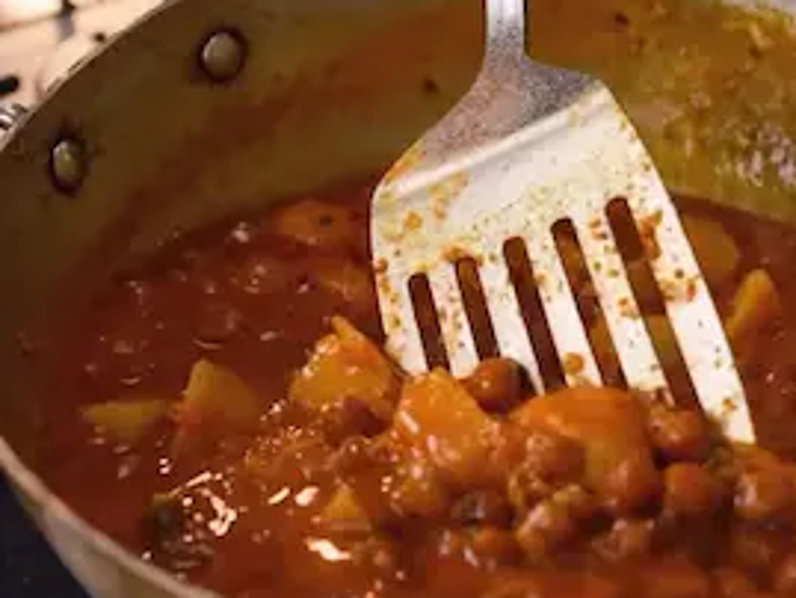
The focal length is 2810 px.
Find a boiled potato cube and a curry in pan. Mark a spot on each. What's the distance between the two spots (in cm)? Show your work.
Boiled potato cube: pixel (347, 374), depth ≈ 64.6 cm
Curry in pan: pixel (507, 475), depth ≈ 59.9 cm
Gap across the image ≈ 4.2 cm
Depth gap = 64.6 - 59.9 = 4.7 cm
Total distance = √(gap across the image² + depth gap²) = √(4.2² + 4.7²) = 6.3 cm
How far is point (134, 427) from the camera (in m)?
0.646
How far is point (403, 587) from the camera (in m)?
0.590
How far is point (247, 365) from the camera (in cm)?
67.3
